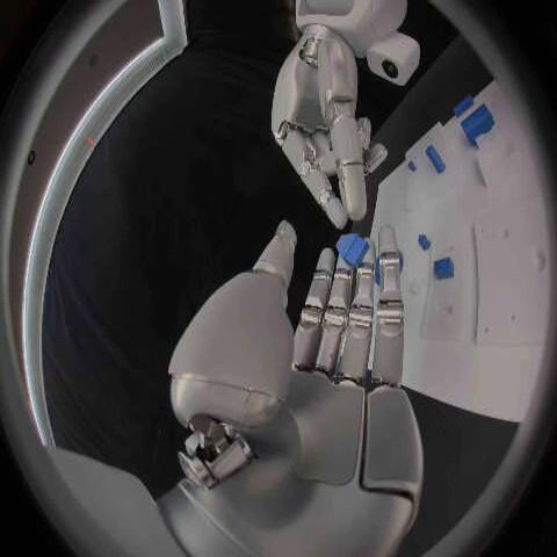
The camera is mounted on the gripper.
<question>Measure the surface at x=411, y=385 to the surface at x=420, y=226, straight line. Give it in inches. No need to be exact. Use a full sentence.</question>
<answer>The direct distance between the surface at x=411, y=385 and the surface at x=420, y=226 works out to 7 inches.</answer>
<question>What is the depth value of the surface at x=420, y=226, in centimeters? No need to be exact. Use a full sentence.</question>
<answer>In this image, the depth of the surface at x=420, y=226 is roughly 19 centimeters.</answer>
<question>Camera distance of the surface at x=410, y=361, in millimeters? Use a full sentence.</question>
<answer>Relative to the camera, the surface at x=410, y=361 sits at a depth of 144 millimeters.</answer>
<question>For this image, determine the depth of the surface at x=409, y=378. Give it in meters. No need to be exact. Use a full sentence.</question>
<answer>The distance between the lens and the surface at x=409, y=378 is 0.14 meters.</answer>
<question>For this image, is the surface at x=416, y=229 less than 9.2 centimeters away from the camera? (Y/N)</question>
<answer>N</answer>
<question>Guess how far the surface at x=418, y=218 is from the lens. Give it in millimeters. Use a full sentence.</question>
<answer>From the lens, the surface at x=418, y=218 is about 194 millimeters away.</answer>
